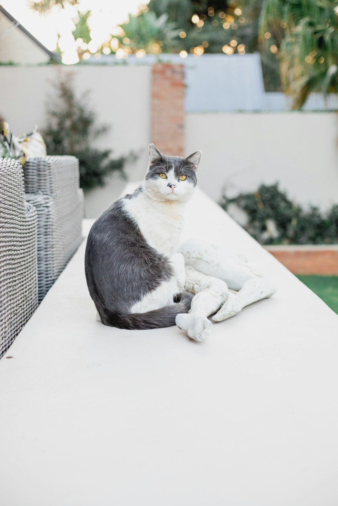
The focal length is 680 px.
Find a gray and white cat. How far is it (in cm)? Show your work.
Pixel: (142, 249)
Opposite edges: (121, 328), (168, 156)
Span in the image = √((168 - 121)² + (328 - 156)²) = 178 px
True span ≈ 36.0 cm
Distance = focal length · true span / span in the image = 680 · 36.0 / 178 = 137.5 cm
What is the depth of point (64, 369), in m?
1.182
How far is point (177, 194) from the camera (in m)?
1.399
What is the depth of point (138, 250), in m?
1.350
